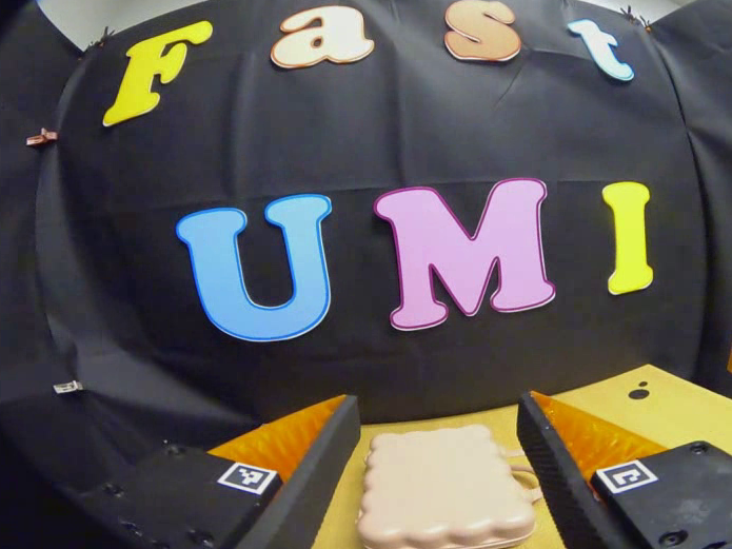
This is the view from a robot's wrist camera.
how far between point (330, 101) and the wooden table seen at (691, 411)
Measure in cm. 112.1 centimetres.
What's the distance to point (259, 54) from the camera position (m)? 0.615 metres.
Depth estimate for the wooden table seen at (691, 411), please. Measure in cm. 43.4 centimetres.
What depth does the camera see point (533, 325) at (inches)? 25.8 inches.
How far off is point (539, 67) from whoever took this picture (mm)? 592 millimetres.
